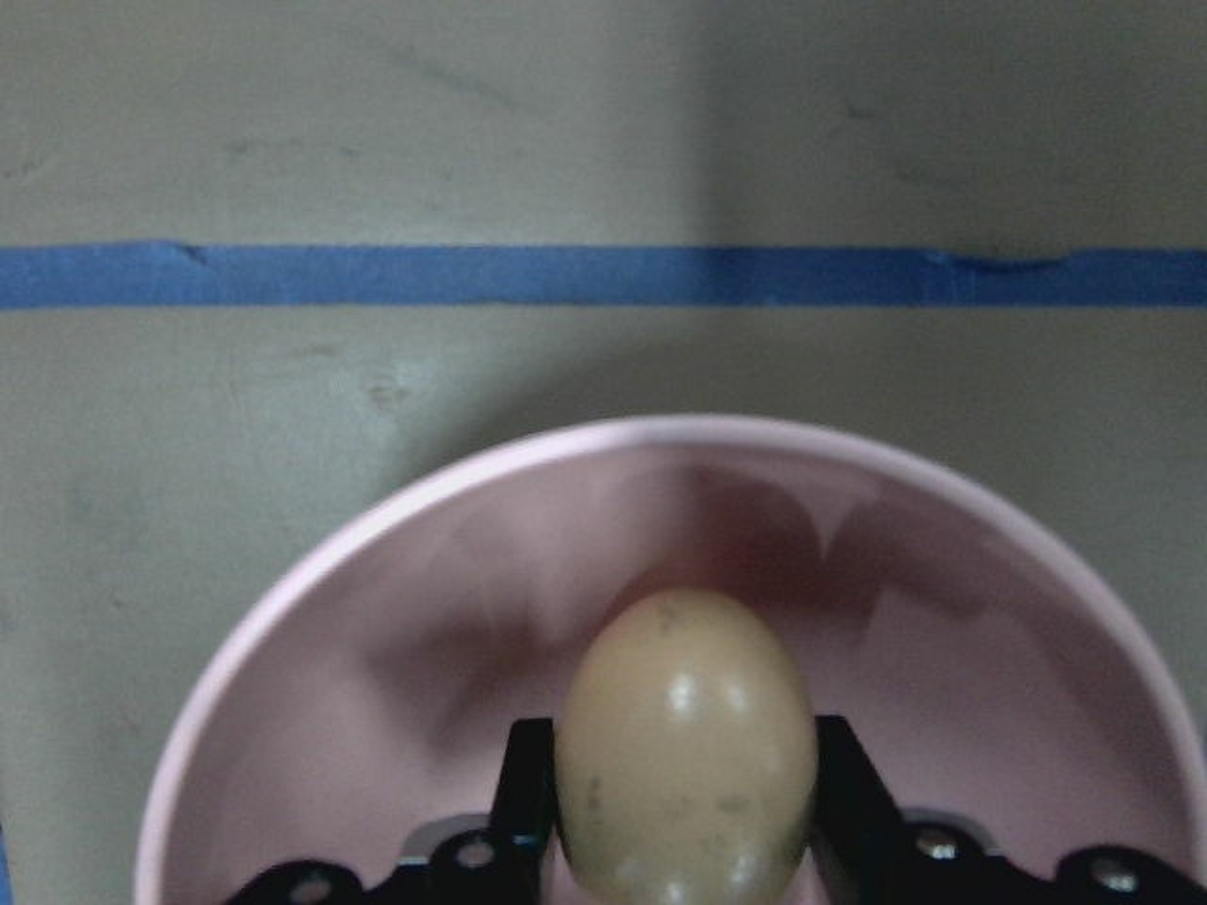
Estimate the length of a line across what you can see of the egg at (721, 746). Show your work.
Real size ≈ 3.8 cm
Edges: (555, 746), (815, 746)
Size in pixels = 815 - 555 = 260 px
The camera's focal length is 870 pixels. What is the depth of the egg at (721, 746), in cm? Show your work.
Distance from the camera = focal length × real size / size in pixels = 870 × 3.8 / 260 = 12.7 cm
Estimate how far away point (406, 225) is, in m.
0.144
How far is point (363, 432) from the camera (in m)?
0.151
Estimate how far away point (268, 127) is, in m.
0.141
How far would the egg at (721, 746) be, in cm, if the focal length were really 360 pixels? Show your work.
Distance from the camera = focal length × real size / size in pixels = 360 × 3.8 / 260 = 5.3 cm
